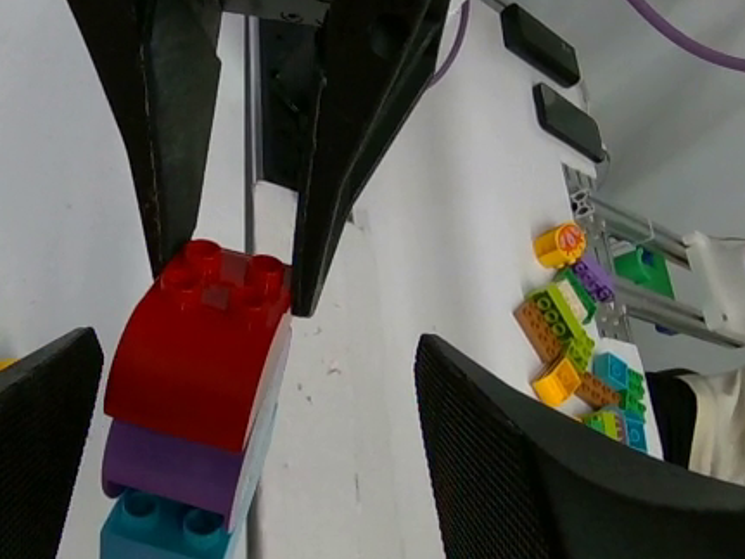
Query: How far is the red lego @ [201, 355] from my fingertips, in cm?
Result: 1.4 cm.
